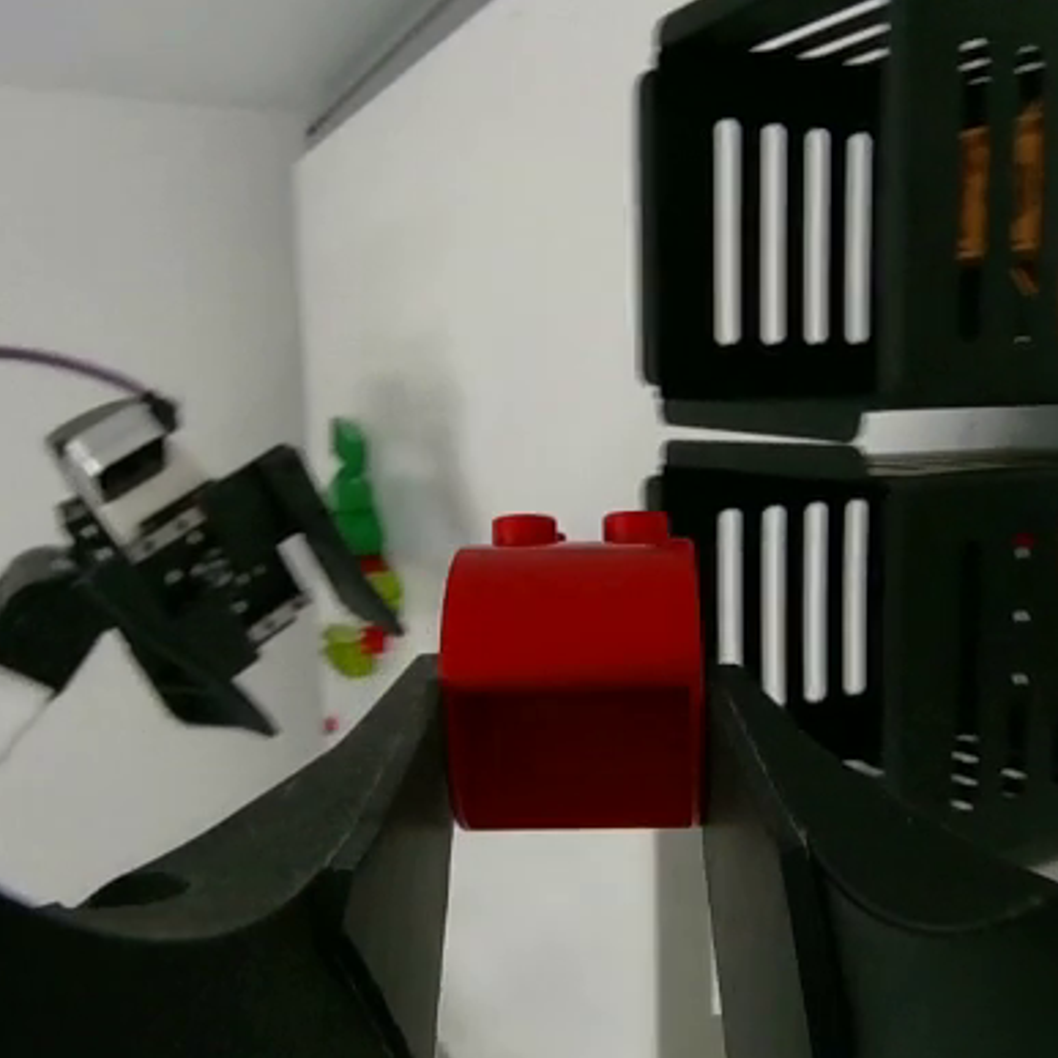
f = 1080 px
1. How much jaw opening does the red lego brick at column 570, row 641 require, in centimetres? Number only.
3
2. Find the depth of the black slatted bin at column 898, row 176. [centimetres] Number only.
17
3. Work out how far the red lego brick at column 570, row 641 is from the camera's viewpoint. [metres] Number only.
0.13
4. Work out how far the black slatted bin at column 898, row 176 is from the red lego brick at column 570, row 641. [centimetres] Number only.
10
